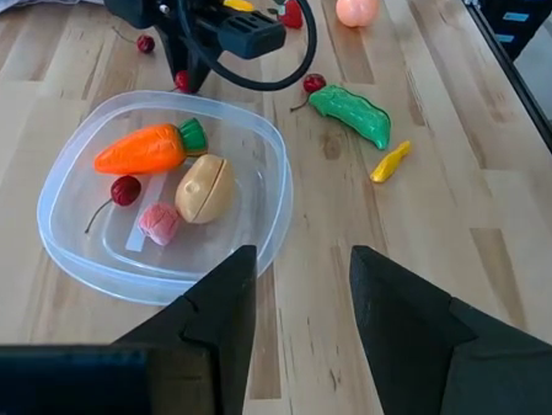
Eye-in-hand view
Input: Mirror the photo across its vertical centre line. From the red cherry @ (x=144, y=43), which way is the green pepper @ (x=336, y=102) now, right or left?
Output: left
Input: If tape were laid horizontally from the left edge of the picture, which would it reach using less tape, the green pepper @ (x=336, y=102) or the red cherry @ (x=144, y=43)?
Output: the red cherry
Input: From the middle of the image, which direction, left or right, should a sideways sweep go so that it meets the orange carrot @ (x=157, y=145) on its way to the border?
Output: left
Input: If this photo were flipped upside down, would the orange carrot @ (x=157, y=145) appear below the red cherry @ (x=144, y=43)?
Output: no
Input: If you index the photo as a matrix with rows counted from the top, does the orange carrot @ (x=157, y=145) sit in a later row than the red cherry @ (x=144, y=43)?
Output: yes
